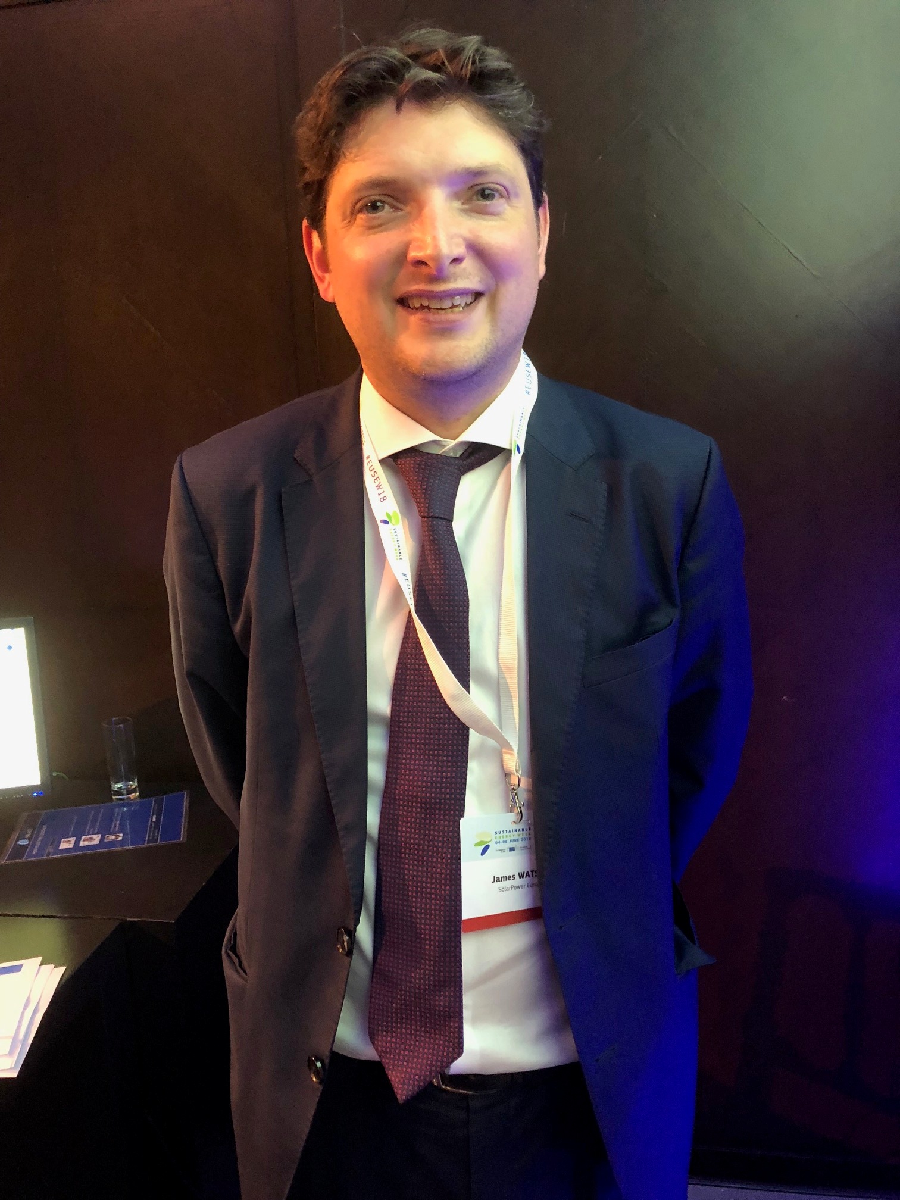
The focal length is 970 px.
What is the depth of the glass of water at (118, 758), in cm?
185.5
